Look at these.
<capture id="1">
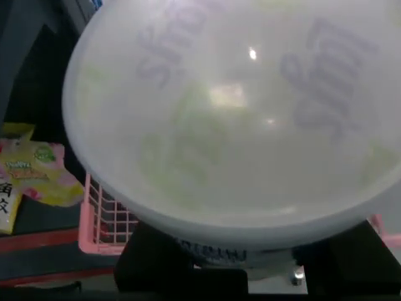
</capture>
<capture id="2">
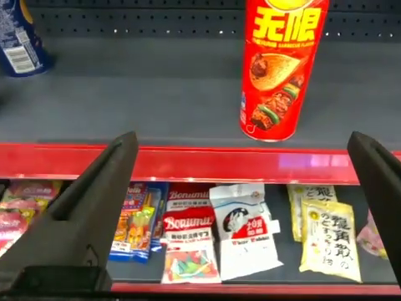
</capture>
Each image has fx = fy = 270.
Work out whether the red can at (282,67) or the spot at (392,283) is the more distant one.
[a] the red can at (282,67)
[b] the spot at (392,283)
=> b
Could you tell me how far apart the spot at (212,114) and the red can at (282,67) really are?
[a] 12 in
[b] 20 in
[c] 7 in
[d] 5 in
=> d
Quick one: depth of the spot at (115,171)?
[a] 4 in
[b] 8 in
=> a
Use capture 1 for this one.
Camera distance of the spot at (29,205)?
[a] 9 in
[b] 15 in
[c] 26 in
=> c
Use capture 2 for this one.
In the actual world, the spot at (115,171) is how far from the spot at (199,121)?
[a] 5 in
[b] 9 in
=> b
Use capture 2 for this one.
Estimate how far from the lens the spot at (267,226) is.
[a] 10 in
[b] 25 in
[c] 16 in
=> b
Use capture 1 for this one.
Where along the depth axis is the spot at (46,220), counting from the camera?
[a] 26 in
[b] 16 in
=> a
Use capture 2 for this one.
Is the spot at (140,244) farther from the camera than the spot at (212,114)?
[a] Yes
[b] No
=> a
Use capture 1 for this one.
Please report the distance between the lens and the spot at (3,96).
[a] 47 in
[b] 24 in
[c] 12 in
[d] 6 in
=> c
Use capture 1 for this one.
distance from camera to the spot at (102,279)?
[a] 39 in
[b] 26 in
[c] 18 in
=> a
